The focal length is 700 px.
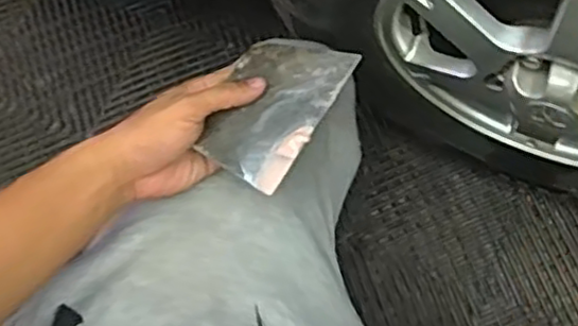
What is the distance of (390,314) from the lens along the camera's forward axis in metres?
0.917

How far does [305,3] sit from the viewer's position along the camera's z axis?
0.663 m

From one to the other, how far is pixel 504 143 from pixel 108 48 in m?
0.625

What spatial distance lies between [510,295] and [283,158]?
45.8 centimetres

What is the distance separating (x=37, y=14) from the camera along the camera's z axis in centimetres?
117.1

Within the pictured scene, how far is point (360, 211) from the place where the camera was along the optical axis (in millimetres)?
972

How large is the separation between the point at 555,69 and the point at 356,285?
449 mm

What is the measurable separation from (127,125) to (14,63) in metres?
0.640

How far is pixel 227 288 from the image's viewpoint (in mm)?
611

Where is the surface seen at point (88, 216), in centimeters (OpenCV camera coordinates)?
(-14.6, 3.8, 58.8)

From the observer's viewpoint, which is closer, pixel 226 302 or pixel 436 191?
pixel 226 302

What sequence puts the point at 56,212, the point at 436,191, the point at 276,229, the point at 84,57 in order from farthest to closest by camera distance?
the point at 84,57 > the point at 436,191 > the point at 276,229 > the point at 56,212

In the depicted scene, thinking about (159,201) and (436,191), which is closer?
(159,201)

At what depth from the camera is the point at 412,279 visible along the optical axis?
0.926 meters

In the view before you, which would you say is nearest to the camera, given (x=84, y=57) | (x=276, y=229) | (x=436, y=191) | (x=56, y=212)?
(x=56, y=212)

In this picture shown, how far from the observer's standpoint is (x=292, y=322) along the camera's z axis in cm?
60.5

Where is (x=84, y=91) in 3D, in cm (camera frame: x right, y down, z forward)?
(-29.3, -11.0, 112.6)

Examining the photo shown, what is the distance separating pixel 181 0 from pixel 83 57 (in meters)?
0.167

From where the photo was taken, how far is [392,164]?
38.41 inches

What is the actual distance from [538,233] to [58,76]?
735mm

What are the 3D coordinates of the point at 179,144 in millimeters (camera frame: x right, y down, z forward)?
(-82, -16, 586)

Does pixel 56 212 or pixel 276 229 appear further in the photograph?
pixel 276 229

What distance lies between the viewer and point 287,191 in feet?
2.121
